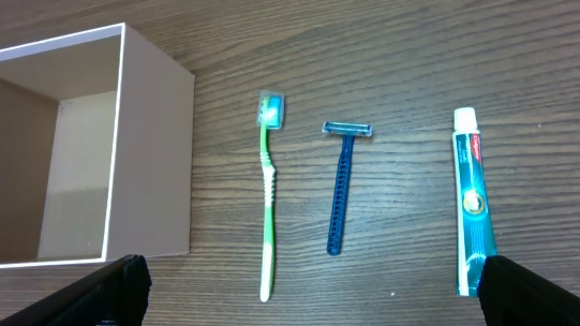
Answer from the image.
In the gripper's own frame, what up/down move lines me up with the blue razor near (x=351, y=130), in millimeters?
Down by 41 millimeters.
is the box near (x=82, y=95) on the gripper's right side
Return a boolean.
False
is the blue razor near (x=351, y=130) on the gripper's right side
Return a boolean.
True
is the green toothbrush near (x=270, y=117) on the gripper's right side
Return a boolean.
False
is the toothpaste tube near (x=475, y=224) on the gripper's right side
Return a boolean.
True
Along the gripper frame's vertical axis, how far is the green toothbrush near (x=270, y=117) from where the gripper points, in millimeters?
Down by 39 millimeters.
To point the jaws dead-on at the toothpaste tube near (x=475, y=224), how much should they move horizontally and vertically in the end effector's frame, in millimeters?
Right by 125 millimeters / down by 90 millimeters.
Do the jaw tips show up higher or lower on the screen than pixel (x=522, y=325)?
Higher.
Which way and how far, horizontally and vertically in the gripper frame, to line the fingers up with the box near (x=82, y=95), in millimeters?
Left by 270 millimeters / down by 41 millimeters.
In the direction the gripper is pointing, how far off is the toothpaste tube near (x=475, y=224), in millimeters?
~143 millimeters.
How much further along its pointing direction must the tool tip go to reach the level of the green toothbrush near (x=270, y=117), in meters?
~0.241 meters.
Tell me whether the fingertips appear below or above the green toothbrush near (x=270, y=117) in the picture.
Below.
